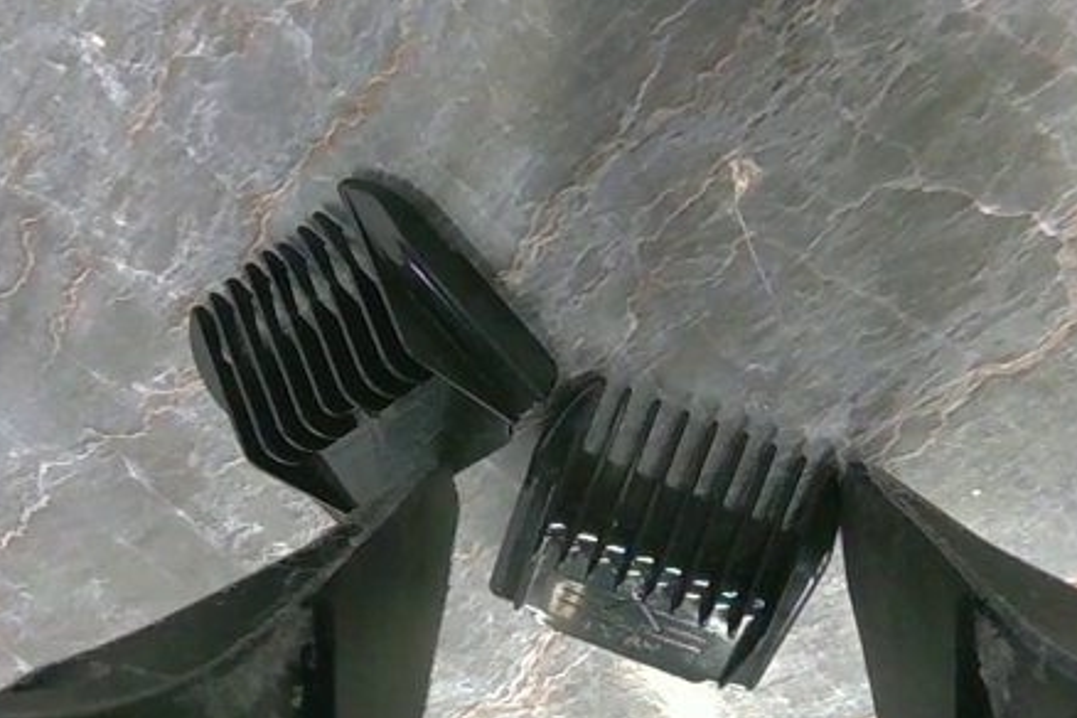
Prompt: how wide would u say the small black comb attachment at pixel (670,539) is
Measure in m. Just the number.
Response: 0.049

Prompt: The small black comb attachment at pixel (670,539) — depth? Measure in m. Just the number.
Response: 0.150

